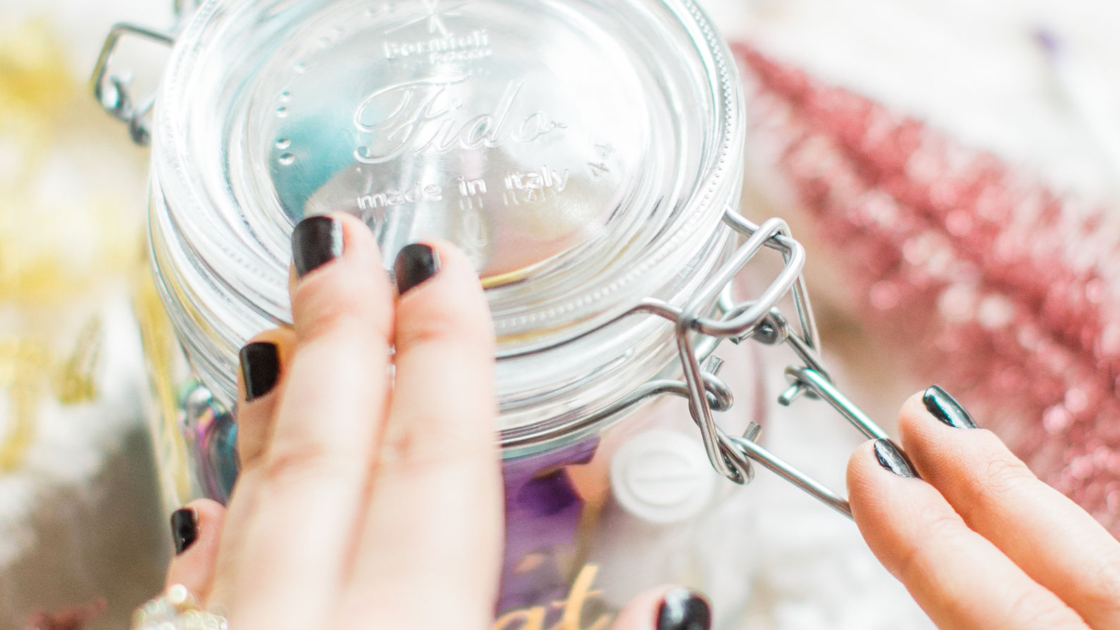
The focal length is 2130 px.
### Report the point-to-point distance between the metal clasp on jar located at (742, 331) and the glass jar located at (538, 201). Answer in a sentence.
distance from the metal clasp on jar located at (742, 331) to the glass jar located at (538, 201) is roughly 3.7 cm

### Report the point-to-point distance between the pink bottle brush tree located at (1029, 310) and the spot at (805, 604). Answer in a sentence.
distance from the pink bottle brush tree located at (1029, 310) to the spot at (805, 604) is roughly 6.8 cm

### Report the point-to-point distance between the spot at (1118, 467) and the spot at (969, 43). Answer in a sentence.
distance from the spot at (1118, 467) to the spot at (969, 43) is roughly 14.4 cm

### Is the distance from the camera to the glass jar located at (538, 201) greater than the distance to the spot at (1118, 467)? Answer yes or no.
no

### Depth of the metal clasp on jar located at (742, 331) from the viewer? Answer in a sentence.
The camera sees the metal clasp on jar located at (742, 331) at a depth of 28.9 cm.

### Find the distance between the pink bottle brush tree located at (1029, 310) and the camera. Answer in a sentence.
From the lens, the pink bottle brush tree located at (1029, 310) is about 39.4 cm away.

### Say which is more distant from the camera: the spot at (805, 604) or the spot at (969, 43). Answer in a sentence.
Of the spot at (805, 604) and the spot at (969, 43), the one sitting further away is the spot at (969, 43).

